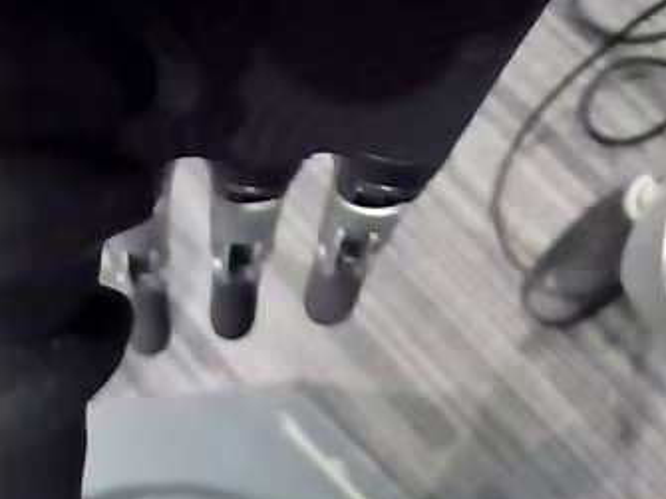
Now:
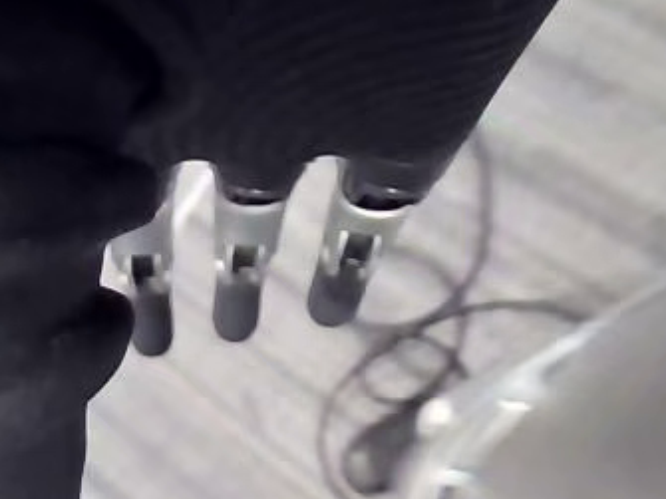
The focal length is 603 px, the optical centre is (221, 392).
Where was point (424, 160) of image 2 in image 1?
on the gripper
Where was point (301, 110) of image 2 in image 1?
on the gripper
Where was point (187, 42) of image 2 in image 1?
on the gripper
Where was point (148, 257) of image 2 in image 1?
on the gripper
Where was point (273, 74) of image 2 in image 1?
on the gripper
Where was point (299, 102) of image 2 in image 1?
on the gripper
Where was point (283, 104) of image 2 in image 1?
on the gripper
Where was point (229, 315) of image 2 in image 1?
on the gripper
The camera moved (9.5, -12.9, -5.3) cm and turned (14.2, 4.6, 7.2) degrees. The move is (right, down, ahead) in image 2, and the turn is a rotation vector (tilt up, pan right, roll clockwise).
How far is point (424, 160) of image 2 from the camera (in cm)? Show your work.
Match in image 1: it moves with the camera, so can't triangulate
Depth by eye ≈ 10.2 cm
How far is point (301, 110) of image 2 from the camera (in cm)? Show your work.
Match in image 1: it moves with the camera, so can't triangulate
Depth by eye ≈ 8.1 cm
